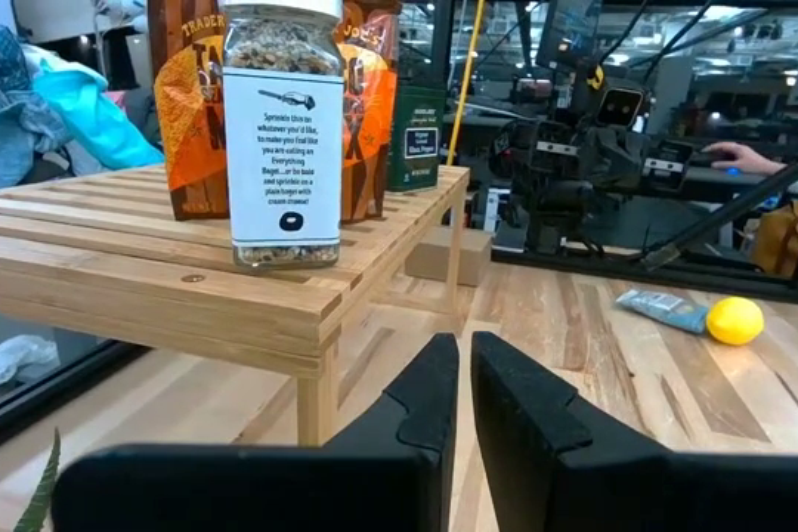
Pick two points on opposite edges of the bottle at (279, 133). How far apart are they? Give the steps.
True span ≈ 4.2 cm
Opposite edges: (226, 133), (340, 133)
Span in the image = 340 - 226 = 114 px
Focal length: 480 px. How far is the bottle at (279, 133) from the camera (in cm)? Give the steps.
Depth = focal length * true span / span in the image = 480 * 4.2 / 114 = 17.7 cm
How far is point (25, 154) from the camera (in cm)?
105.7
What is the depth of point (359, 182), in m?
0.276
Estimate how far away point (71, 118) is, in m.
1.138
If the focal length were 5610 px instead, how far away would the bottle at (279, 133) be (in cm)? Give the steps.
Depth = focal length * true span / span in the image = 5610 * 4.2 / 114 = 206.7 cm
